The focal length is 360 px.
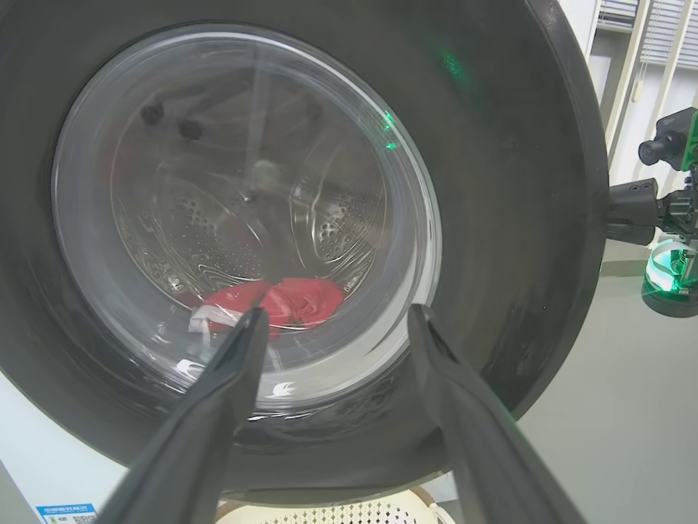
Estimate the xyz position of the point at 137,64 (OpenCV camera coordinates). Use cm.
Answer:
(-15.4, -14.4, 25.9)

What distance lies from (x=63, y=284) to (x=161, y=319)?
0.092 m

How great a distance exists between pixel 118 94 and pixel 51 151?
0.222 ft

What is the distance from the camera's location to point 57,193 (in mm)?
286

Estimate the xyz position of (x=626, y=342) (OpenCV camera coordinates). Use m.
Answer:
(0.805, 0.233, 0.995)

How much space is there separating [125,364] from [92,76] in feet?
0.820

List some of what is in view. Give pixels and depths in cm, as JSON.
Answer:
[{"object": "white railing", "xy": [683, 44], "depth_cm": 128.9}]

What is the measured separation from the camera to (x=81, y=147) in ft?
0.927

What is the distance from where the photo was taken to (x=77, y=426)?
327mm

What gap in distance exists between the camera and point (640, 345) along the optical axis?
98.2 cm

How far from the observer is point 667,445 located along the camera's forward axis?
0.665m

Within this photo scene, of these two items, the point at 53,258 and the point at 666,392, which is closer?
the point at 53,258

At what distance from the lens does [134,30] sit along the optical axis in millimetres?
241

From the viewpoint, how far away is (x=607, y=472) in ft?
1.997

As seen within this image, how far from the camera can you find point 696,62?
132.4 centimetres

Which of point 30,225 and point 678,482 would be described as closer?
point 30,225

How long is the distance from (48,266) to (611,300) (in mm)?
1511

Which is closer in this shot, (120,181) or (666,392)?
(120,181)
